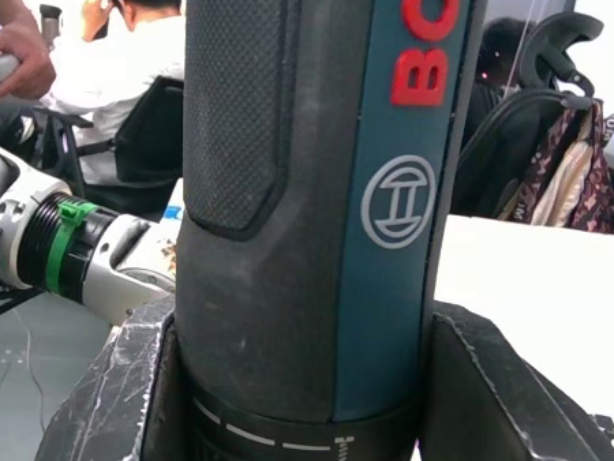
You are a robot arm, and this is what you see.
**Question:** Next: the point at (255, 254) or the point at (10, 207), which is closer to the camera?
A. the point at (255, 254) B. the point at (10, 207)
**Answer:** A

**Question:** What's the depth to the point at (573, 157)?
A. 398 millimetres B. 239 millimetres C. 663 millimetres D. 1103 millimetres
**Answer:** D

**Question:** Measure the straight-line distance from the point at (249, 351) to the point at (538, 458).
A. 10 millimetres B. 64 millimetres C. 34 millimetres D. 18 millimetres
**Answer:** C

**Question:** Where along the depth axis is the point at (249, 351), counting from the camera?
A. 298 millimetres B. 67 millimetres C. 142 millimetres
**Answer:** B

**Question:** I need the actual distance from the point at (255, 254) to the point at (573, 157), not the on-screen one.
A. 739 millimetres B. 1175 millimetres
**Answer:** B

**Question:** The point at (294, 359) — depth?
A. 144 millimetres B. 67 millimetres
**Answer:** B

